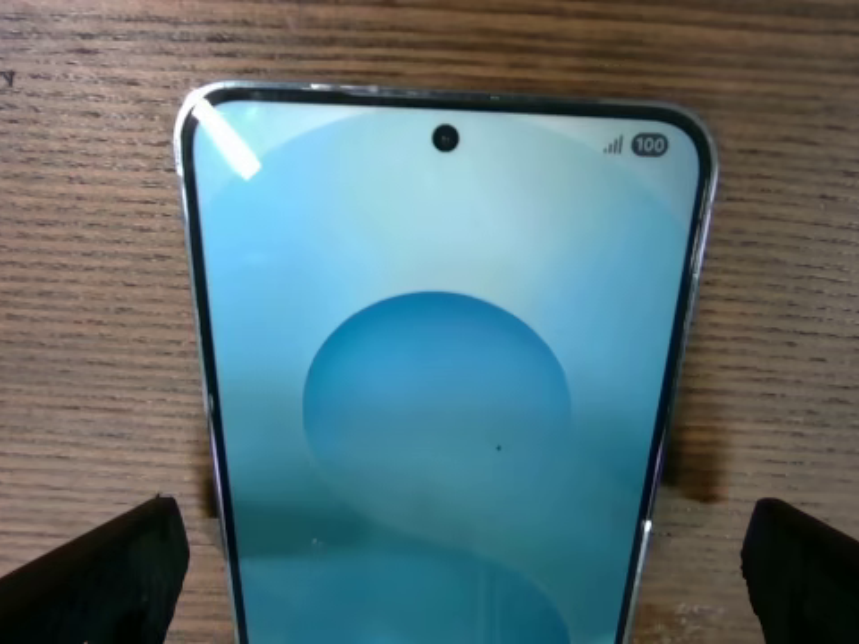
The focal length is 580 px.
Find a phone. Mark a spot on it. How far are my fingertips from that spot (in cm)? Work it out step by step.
Where the fingertips would meet: pixel (465, 529), depth ≈ 9.5 cm
Phone: pixel (448, 238), depth ≈ 8.2 cm
Forward = object depth - fingertip depth = 8.2 - 9.5 = -1.3 cm
Right of the fingertips ≈ -0.2 cm
Down from the fingertips ≈ -4.6 cm
Straight-line distance = sqrt(forward^2 + right^2 + down^2) = sqrt((-1.3)^2 + (-0.2)^2 + (-4.6)^2) = 4.8 cm
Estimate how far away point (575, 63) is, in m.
0.08
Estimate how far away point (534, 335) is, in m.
0.09
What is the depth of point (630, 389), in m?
0.09
